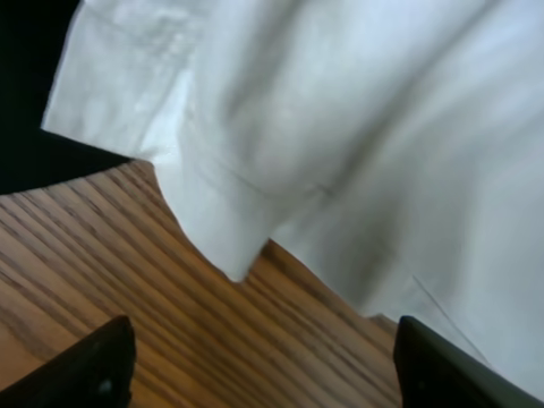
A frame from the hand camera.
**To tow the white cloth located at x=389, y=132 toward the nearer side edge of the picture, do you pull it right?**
yes

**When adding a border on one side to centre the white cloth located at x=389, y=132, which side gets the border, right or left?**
right

